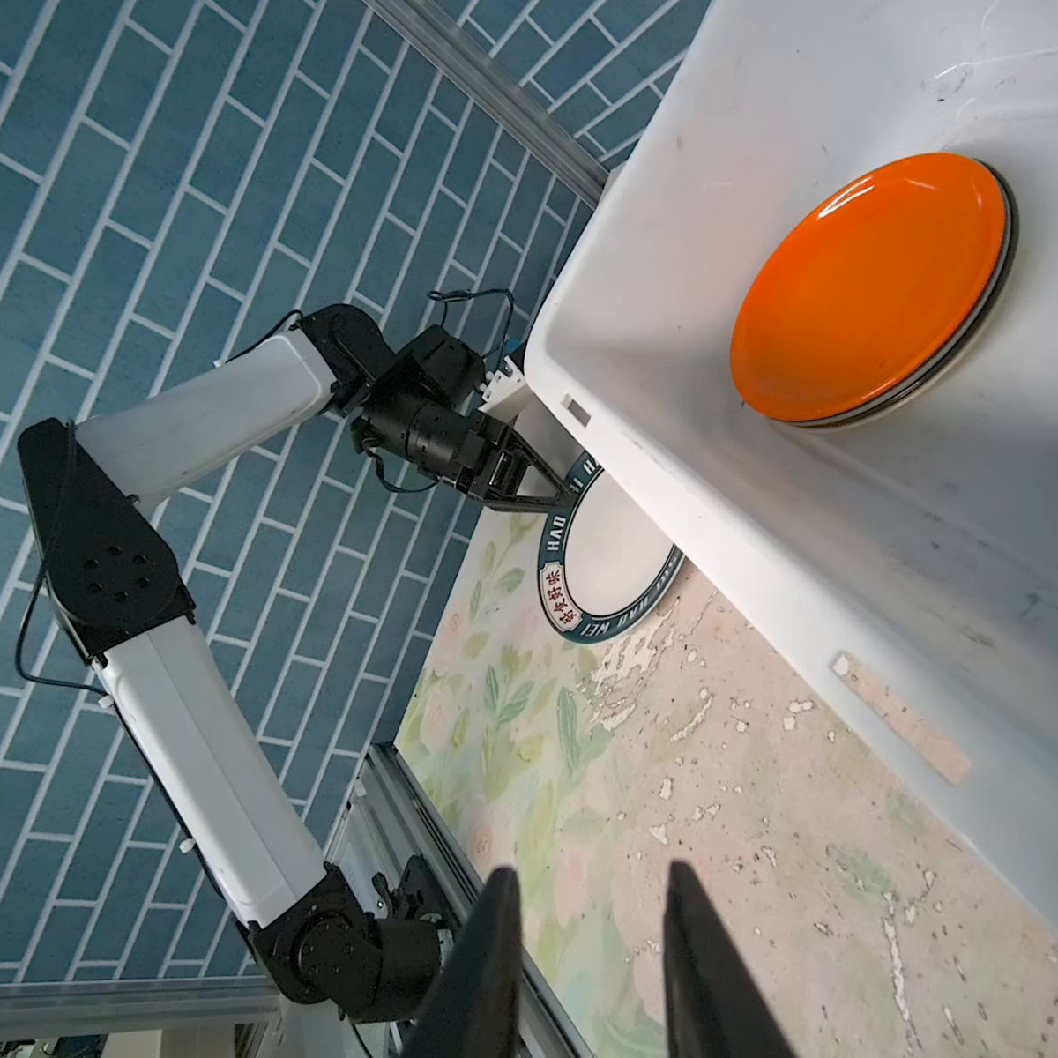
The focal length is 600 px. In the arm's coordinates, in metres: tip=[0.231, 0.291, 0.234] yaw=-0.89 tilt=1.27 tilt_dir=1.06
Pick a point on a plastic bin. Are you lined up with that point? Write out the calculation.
Plastic bin: at (865, 92)
Where the gripper would land if lowered vertically: (1049, 951)
Gap right in the picture ≈ 0.089 m (as if seen from straight overhead; perspective puts the point's pixel left of the landing spot)
Gap up in the picture ≈ 0.394 m
Picture right, in the arm's axes = (cos(yaw), sin(yaw)) = (cos(-0.89), sin(-0.89)) = (0.629, -0.777)
Picture up, in the arm's axes = (-sin(yaw), cos(yaw)) = (0.777, 0.629)
Move = gap right × picture right + gap up × picture up = 0.089 × (0.629, -0.777) + 0.394 × (0.777, 0.629) = (0.362, 0.179) m
Target = tip + move = (0.231, 0.291) + (0.362, 0.179) = (0.593, 0.470) m
Length of the move = √(0.362² + 0.179²) = 0.404 m
Lined up (within 0.02 m)? 0.404 ≥ 0.02, so no
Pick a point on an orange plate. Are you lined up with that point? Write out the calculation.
Orange plate: at (870, 285)
Where the gripper would land if lowered vertically: (1049, 951)
Gap right in the picture ≈ 0.046 m (as if seen from straight overhead; perspective puts the point's pixel left of the landing spot)
Gap up in the picture ≈ 0.288 m
Picture right, in the arm's axes = (cos(yaw), sin(yaw)) = (cos(-0.89), sin(-0.89)) = (0.629, -0.777)
Picture up, in the arm's axes = (-sin(yaw), cos(yaw)) = (0.777, 0.629)
Move = gap right × picture right + gap up × picture up = 0.046 × (0.629, -0.777) + 0.288 × (0.777, 0.629) = (0.253, 0.145) m
Target = tip + move = (0.231, 0.291) + (0.253, 0.145) = (0.484, 0.436) m
Length of the move = √(0.253² + 0.145²) = 0.292 m
Lined up (within 0.02 m)? 0.292 ≥ 0.02, so no
